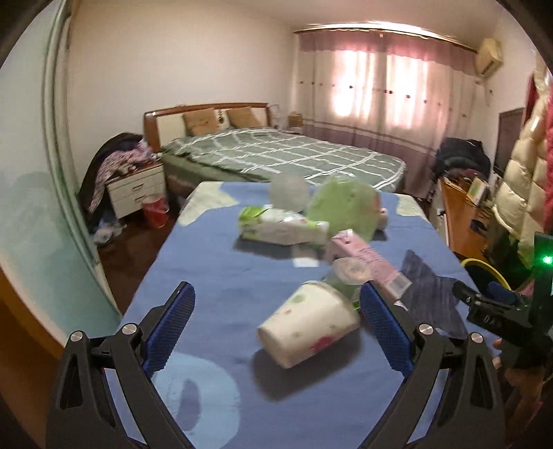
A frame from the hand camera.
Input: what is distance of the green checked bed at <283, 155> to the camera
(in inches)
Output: 67.8 in.
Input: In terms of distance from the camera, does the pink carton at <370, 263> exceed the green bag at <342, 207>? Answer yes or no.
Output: No.
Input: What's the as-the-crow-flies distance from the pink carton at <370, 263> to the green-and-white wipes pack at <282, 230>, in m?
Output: 0.156 m.
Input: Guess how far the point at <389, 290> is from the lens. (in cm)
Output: 21.4 cm.
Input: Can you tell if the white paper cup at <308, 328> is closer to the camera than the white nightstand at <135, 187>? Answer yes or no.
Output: Yes.
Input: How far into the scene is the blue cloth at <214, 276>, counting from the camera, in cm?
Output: 30.4 cm.
